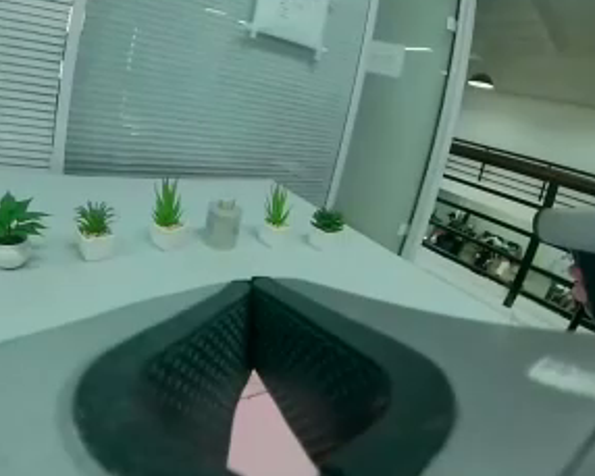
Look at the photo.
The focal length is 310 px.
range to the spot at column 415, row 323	8.5cm
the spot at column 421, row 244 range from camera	256.1cm
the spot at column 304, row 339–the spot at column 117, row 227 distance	57.0cm
